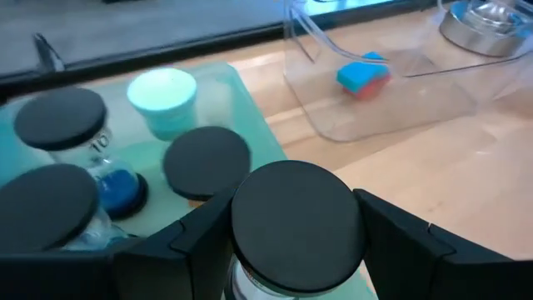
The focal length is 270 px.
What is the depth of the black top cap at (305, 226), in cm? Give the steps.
Actual size ≈ 4.3 cm
Opposite edges: (233, 234), (361, 221)
Size in pixels = √((361 − 233)² + (234 − 221)²) = 129 px
Distance from the camera = focal length × actual size ÷ size in pixels = 270 × 4.3 ÷ 129 = 9.0 cm
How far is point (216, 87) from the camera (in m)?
0.268
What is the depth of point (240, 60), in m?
0.379
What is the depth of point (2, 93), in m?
0.292
